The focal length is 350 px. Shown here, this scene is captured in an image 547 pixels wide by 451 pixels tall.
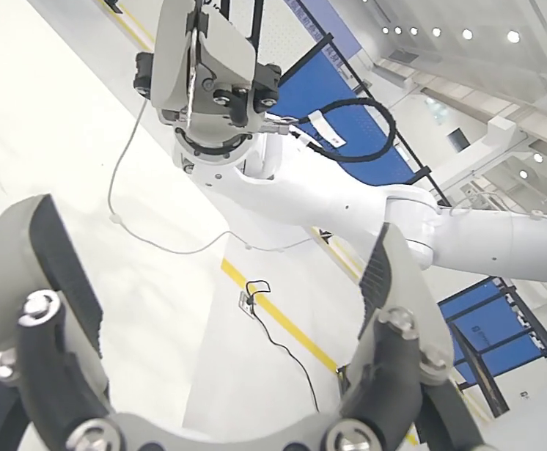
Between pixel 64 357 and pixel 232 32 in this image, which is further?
pixel 232 32

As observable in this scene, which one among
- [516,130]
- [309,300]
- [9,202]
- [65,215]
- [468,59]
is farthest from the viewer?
[468,59]

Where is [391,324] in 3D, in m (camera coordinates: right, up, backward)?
(0.029, -0.024, -0.090)

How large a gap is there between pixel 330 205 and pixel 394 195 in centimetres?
9.6

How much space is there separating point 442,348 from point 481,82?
7.659 metres

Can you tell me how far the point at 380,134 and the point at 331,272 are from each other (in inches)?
53.15

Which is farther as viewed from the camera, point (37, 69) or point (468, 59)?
point (468, 59)

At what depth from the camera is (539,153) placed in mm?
5664

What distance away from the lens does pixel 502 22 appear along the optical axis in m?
5.263

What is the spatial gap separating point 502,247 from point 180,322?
40.5 centimetres

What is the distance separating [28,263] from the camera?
0.081 m

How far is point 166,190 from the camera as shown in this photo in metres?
0.588

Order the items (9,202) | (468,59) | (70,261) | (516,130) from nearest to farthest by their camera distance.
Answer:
(70,261), (9,202), (516,130), (468,59)

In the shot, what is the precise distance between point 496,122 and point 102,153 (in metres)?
6.790

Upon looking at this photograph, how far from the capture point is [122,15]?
8.368ft

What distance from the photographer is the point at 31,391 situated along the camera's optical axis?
0.208 feet

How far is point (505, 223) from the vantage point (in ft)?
1.450

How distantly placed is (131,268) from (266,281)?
73.17 inches

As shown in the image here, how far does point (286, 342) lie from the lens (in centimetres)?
208.7

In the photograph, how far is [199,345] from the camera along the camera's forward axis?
0.461m

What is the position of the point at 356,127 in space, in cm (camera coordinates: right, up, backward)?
(69.2, 81.6, -300.5)

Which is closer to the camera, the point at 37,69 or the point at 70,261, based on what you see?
the point at 70,261

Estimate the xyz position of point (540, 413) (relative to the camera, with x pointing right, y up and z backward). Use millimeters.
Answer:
(256, -180, -350)
